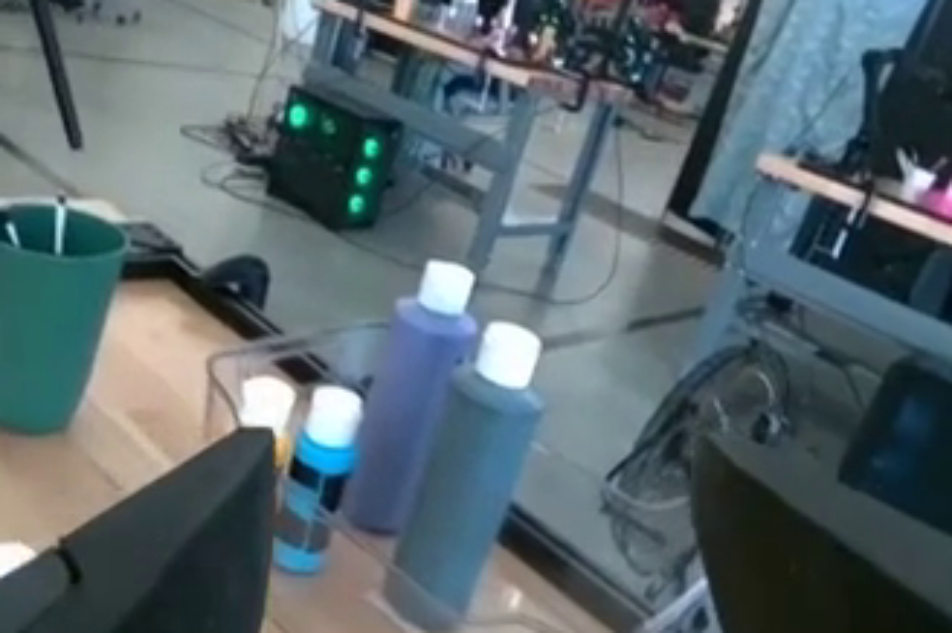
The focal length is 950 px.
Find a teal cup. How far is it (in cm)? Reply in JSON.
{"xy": [42, 283], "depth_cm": 51.9}
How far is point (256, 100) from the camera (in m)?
4.84
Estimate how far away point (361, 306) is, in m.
3.17
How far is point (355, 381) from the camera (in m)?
0.56
